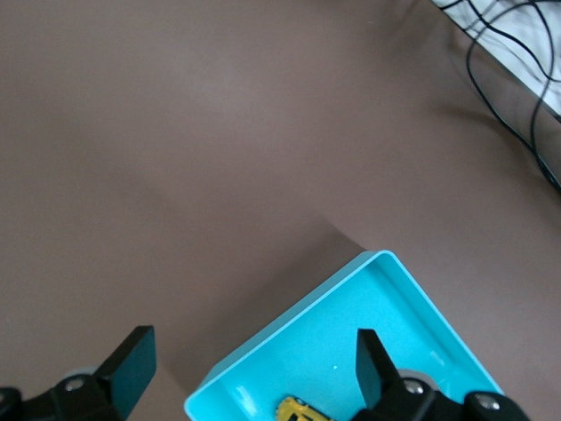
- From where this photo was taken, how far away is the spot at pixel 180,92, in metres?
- ~0.524m
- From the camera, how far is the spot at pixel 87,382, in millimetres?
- ~109mm
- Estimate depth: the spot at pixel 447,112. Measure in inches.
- ~20.2in
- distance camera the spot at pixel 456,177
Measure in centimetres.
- ~51.2cm
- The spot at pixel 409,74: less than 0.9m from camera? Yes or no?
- Yes
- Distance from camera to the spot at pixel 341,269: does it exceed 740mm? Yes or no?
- No
